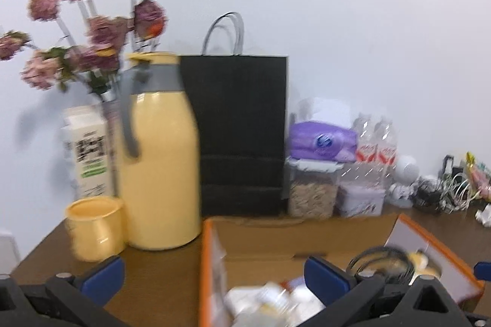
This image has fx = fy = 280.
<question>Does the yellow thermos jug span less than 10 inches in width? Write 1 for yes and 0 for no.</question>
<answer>1</answer>
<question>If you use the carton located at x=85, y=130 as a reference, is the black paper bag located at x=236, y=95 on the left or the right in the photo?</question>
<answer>right</answer>
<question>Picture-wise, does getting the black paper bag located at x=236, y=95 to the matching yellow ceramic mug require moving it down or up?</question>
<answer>down</answer>
